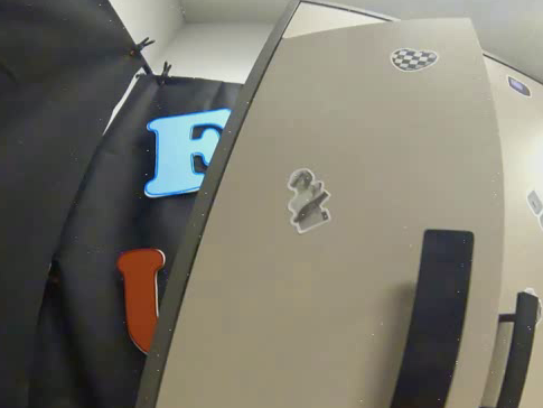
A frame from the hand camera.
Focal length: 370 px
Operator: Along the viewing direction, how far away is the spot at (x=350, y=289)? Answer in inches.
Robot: ~9.3in.
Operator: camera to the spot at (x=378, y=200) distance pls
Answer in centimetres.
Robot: ~26.1cm.
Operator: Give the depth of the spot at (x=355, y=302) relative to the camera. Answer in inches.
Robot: ~9.0in.
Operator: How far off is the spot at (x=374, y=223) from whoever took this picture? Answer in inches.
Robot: ~10.0in.
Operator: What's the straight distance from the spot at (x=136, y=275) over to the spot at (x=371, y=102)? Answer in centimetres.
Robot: ~79.3cm.
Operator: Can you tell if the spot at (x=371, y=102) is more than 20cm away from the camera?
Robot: Yes.
